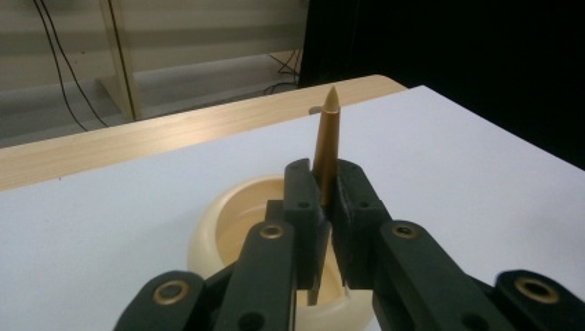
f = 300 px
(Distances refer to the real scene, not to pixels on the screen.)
Q: distance between pixel (x=389, y=294) and pixel (x=155, y=40)? Round it.

Approximately 149 cm.

Now determine: pixel (x=387, y=159) or pixel (x=155, y=40), which is farther from the camera?

That's pixel (x=155, y=40).

how far between pixel (x=83, y=163) and pixel (x=153, y=265)
Round it.

Roughly 17 cm in a straight line.

Tell me how far into the scene pixel (x=389, y=294) sits, measured from the camera. Round it.

Around 7 cm.

Guess how far pixel (x=471, y=184) is from the lens. Round it.

Looks like 37 cm.

Depth-wise, pixel (x=186, y=75) or pixel (x=83, y=163): which comes first?

Pixel (x=83, y=163) sits closer.

Find the distance between pixel (x=153, y=265) and the camera. Round it.

It's 23 cm away.

